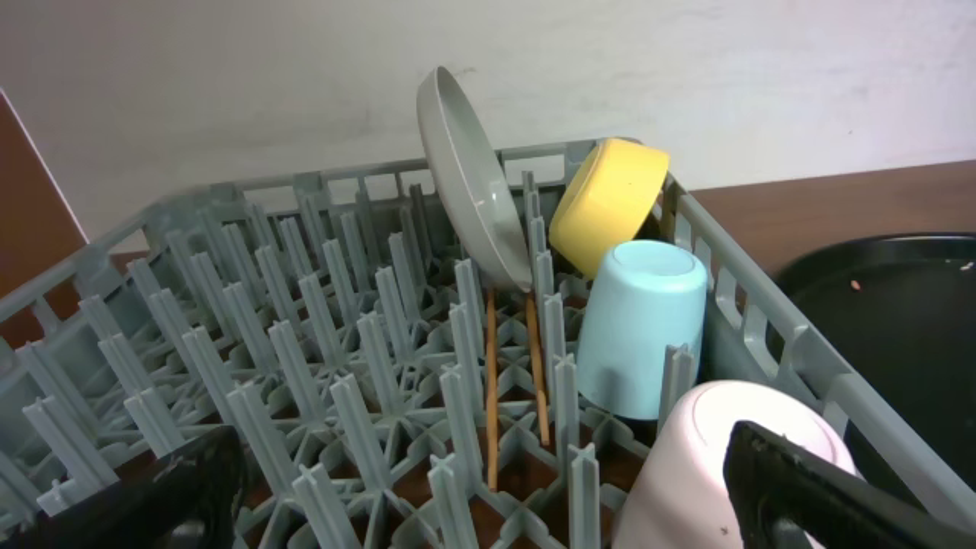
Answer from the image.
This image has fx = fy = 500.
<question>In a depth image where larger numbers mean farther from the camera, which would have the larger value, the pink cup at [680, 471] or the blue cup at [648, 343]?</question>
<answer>The blue cup.</answer>
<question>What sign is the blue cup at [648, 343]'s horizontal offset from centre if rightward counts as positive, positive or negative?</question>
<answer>Positive.</answer>
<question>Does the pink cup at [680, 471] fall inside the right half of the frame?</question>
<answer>Yes.</answer>
